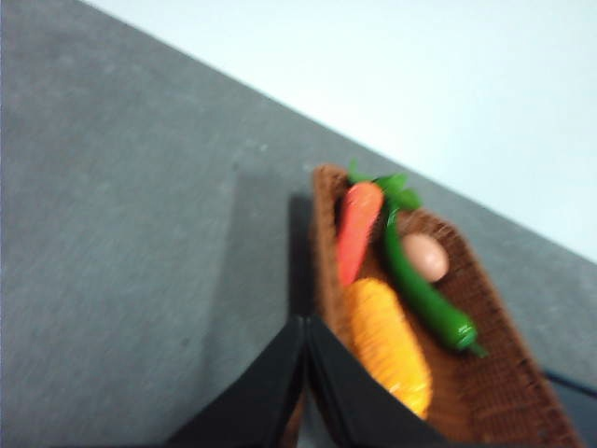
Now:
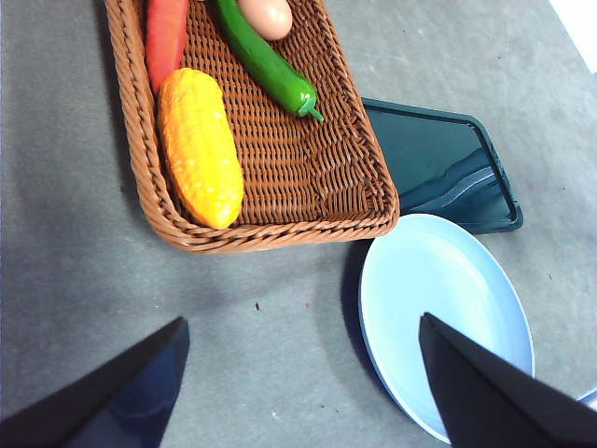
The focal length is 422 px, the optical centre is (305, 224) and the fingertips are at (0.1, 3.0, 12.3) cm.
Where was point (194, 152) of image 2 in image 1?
[384, 342]
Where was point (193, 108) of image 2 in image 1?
[380, 307]
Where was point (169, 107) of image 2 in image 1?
[354, 305]
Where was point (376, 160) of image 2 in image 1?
[550, 407]
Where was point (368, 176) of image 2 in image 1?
[543, 427]
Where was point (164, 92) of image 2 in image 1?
[349, 293]
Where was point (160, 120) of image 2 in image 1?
[347, 313]
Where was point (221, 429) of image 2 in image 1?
out of view
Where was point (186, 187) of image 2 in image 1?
[376, 372]
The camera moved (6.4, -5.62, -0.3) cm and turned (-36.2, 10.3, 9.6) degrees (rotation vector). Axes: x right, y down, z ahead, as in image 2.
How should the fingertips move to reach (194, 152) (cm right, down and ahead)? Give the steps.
Same point in image 1: (384, 342)
Lens distortion: small
Corrected for the turn = (384, 342) rotated by (36.2, -10.3, -9.6) degrees = (302, 58)
Shift in x = 302 - 194 = 108 px
Pixels from centre = 302 - 305 = -3 px
Depth = (focal length · move right - pixels from centre · move ahead) / shift = (422 · 6.4 - (-3) · (-0.3)) / 108 = (2700.8 - 0.9) / 108 = 2699.9 / 108 = 25.0 cm
Right of the camera = (x - centre x) · depth / focal length = (194 - 305) · 25.0 / 422 = -6.6 cm
Down from the camera = (y - centre y) · depth / focal length = (152 - 224) · 25.0 / 422 = -4.3 cm
From the fingertips = (right, down, depth) - fingertips = (-6.6, -4.3, 25.0) - (0.1, 3.0, 12.3) = (-6.7, -7.3, 12.7) cm
Between the fingers? no
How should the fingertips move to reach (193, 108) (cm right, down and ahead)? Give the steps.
Same point in image 1: (380, 307)
Lens distortion: small
Corrected for the turn = (380, 307) rotated by (36.2, -10.3, -9.6) degrees = (294, 19)
Shift in x = 294 - 193 = 101 px
Pixels from centre = 294 - 305 = -11 px
Depth = (focal length · move right - pixels from centre · move ahead) / shift = (422 · 6.4 - (-11) · (-0.3)) / 101 = (2700.8 - 3.3) / 101 = 2697.5 / 101 = 26.7 cm
Right of the camera = (x - centre x) · depth / focal length = (193 - 305) · 26.7 / 422 = -7.1 cm
Down from the camera = (y - centre y) · depth / focal length = (108 - 224) · 26.7 / 422 = -7.3 cm
From the fingertips = (right, down, depth) - fingertips = (-7.1, -7.3, 26.7) - (0.1, 3.0, 12.3) = (-7.2, -10.3, 14.4) cm
Between the fingers? no
